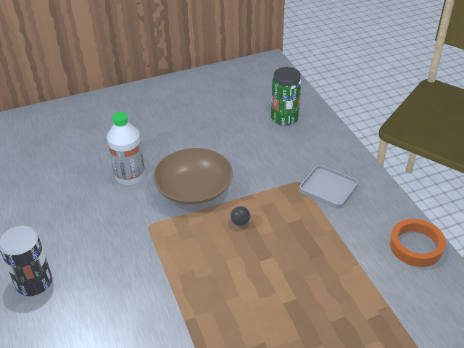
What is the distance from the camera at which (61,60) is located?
1.48 m

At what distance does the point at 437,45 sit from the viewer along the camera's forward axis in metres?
2.17

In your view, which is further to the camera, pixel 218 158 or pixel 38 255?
pixel 218 158

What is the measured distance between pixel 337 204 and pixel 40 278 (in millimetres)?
586

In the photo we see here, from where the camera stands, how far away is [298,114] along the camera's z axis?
1.44 meters

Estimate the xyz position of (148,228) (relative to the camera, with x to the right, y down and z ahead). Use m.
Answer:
(-0.166, 0.107, 1.205)

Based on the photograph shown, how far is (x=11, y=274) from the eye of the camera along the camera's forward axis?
1049mm

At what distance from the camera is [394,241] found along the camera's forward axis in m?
1.14

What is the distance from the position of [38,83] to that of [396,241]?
92.8 cm

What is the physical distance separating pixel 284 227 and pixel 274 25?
674mm

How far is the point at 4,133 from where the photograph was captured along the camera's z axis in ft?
4.71

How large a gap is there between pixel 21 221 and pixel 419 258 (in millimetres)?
777

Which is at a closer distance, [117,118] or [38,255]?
[38,255]

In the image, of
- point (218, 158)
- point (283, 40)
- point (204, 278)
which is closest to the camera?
point (204, 278)

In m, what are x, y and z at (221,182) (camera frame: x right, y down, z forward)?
(-0.022, 0.018, 1.282)

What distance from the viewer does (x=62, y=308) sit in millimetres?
1067

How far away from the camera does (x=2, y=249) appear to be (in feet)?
3.32
